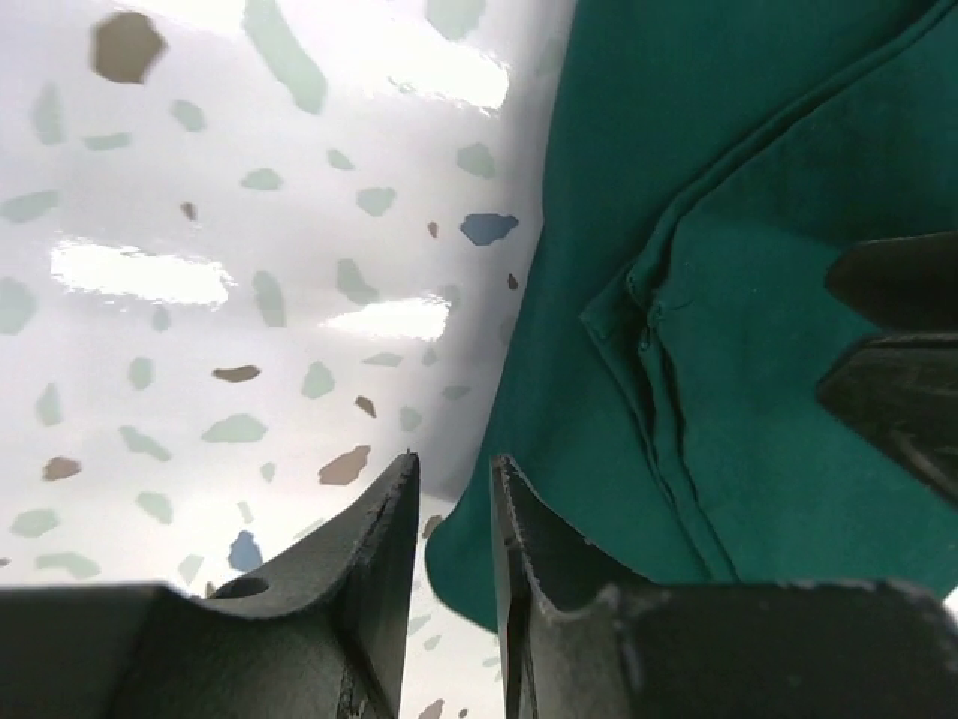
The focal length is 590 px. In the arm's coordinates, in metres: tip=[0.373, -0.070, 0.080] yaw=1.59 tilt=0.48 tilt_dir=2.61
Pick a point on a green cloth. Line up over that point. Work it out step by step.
Green cloth: at (656, 412)
Going straight down, the gripper lands at: (413, 354)
Gap right in the image ≈ 0.065 m
Gap up in the image ≈ -0.003 m
Image right, in the arm's axes = (cos(yaw), sin(yaw)) = (cos(1.59), sin(1.59)) = (-0.019, 1.000)
Image up, in the arm's axes = (-sin(yaw), cos(yaw)) = (-1.000, -0.019)
Move = gap right * image right + gap up * image up = 0.065 * (-0.019, 1.000) + (-0.003) * (-1.000, -0.019) = (0.002, 0.065) m
Goal = tip + move = (0.373, -0.070) + (0.002, 0.065) = (0.375, -0.005) m
Distance to move = sqrt(0.002^2 + 0.065^2) = 0.065 m
Lined up before moving (within 0.02 m)? 0.065 >= 0.02, so no
